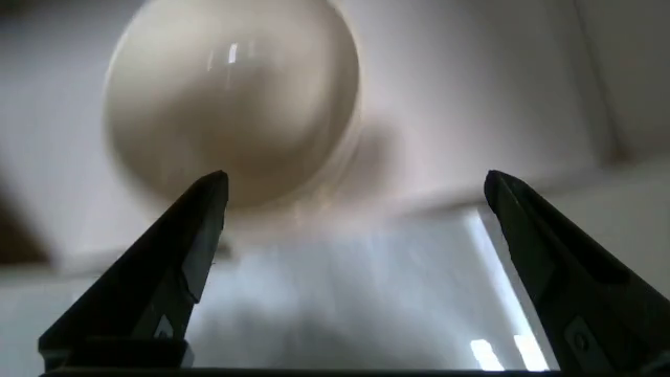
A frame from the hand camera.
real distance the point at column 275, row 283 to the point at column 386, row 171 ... 49.6cm
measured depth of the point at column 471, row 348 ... 57.4cm
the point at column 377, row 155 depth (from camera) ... 22.4cm
